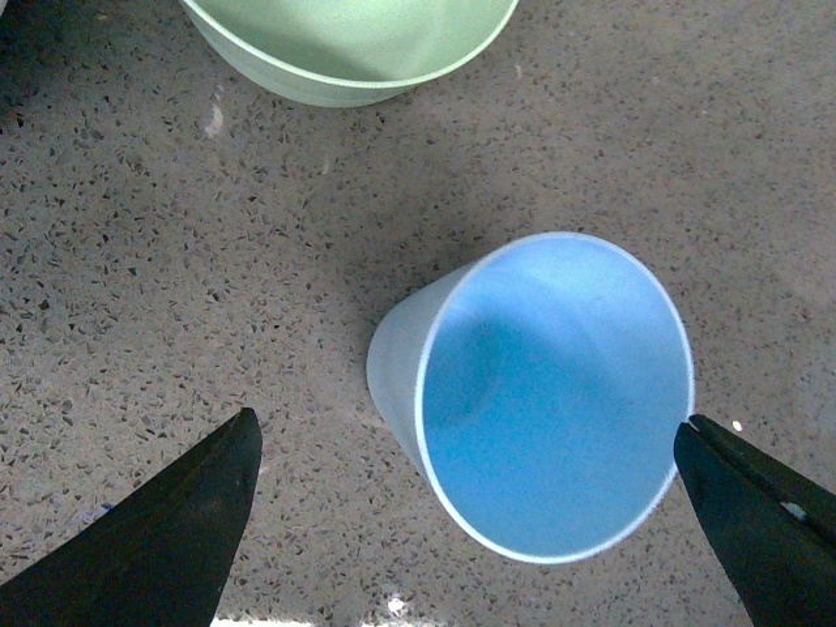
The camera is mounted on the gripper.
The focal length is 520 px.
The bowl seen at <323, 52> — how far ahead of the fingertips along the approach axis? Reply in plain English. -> The bowl seen at <323, 52> lies ahead of the gripper tips, along the gripper axis, by 0.130 m.
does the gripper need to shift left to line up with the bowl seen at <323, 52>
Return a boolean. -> true
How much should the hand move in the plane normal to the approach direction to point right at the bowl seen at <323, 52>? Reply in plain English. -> In the tool frame, pointing the fingers straight at the bowl seen at <323, 52> calls for a shift of 0.042 m left and 0.060 m up.
